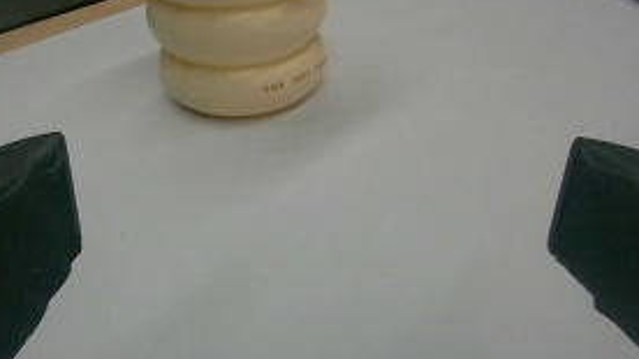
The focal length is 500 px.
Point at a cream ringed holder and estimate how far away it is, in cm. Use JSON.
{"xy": [237, 15], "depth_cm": 25.1}
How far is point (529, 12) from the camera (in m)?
0.390
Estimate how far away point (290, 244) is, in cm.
21.1
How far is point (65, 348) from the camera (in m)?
0.177
